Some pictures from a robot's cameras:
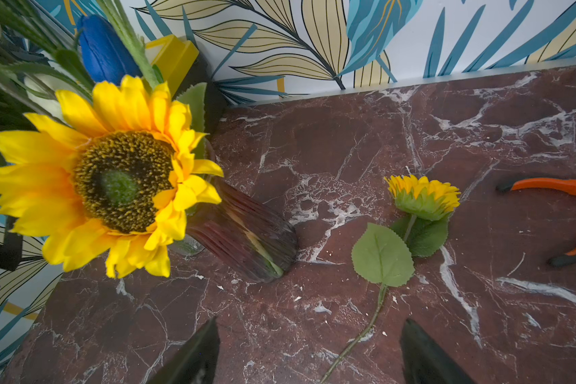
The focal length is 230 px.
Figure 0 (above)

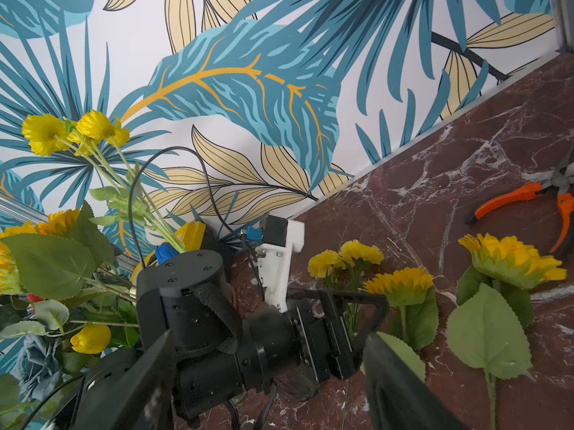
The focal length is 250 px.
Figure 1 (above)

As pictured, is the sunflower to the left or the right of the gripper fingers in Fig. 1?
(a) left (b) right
b
